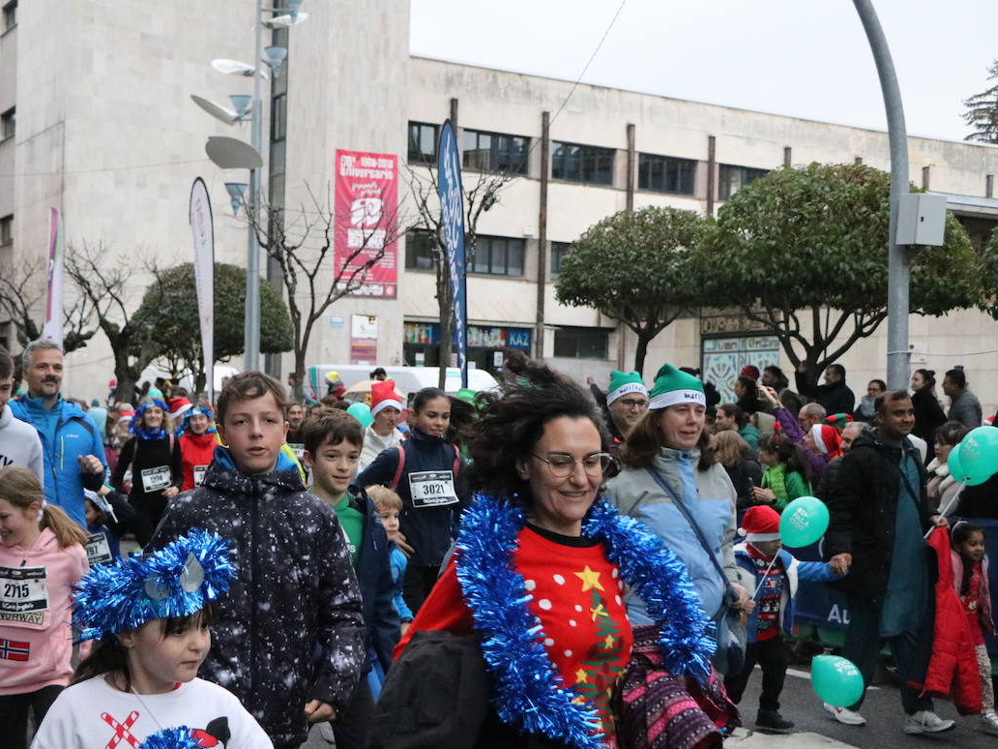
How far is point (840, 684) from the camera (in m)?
6.438
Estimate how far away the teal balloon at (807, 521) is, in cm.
657.0
